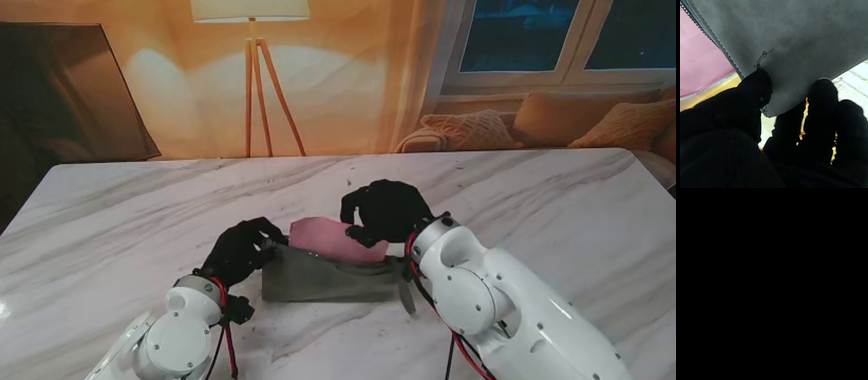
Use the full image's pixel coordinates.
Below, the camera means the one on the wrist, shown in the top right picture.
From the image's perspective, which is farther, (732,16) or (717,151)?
(732,16)

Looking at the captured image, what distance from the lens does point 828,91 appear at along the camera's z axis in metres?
0.106

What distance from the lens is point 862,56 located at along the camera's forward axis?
117 millimetres

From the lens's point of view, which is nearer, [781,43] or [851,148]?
[851,148]

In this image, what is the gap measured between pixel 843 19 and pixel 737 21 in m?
0.087

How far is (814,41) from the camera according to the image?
0.118m

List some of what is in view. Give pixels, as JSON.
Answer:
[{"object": "zipper", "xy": [698, 24]}]

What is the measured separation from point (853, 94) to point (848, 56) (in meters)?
0.247

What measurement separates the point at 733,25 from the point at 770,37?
36 mm

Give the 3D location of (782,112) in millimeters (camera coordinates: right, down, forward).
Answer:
(8, 17, 134)

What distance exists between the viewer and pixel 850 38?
0.114 metres

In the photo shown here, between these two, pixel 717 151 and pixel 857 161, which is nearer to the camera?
pixel 717 151

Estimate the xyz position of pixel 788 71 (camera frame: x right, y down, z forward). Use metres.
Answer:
(0.012, -0.020, 0.125)

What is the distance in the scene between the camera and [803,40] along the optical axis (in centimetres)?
11.9

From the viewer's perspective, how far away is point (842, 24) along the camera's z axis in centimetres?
11.2

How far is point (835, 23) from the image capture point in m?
0.113

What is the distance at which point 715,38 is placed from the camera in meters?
0.135

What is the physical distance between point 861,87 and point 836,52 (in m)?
0.208
